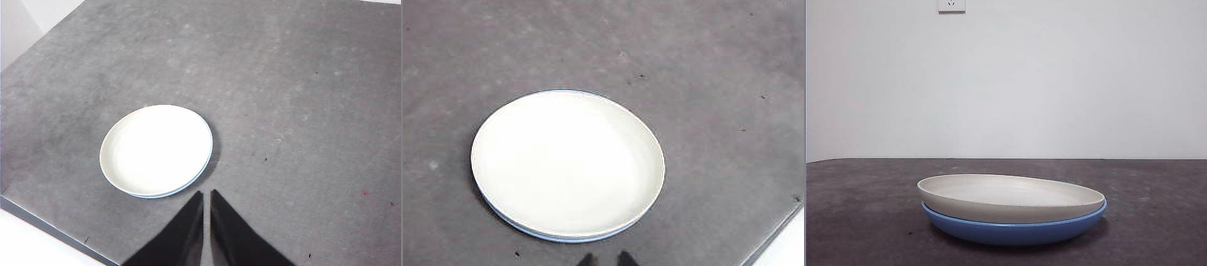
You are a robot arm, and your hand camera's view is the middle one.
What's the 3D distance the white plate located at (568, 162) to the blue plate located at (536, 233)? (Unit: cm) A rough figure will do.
Best guess: 9 centimetres.

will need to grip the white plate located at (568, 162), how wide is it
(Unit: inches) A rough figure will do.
The white plate located at (568, 162): about 8 inches.

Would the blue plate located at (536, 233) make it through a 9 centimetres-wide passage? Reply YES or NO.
NO

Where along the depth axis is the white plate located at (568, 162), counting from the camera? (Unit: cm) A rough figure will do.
Close to 54 centimetres.

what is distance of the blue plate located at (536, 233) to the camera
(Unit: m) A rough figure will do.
Approximately 0.48 metres.

